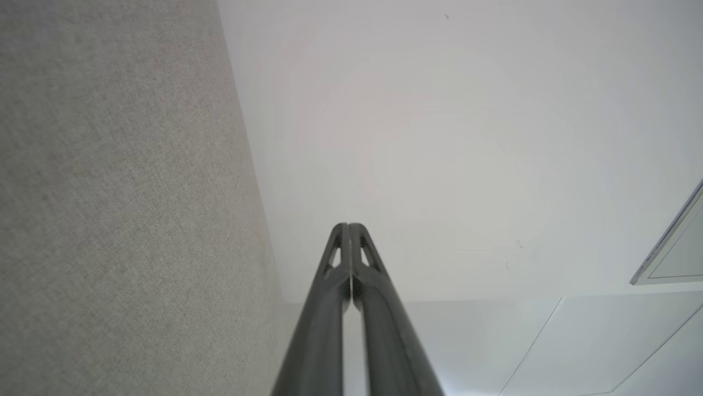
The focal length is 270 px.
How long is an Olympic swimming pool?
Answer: An Olympic swimming pool is 50 metres long.
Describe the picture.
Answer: A dark two-fingered gripper points into a scene with a grey textured surface on the left and plain white surfaces on the right.
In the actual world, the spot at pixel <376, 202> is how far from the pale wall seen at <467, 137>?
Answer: About 0.255 meters.
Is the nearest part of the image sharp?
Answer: No, the nearest part of the gripper looks blurry.
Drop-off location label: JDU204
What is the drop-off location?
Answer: The drop-off location is JDU204.
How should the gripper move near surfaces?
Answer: Slowly, without scraping them.
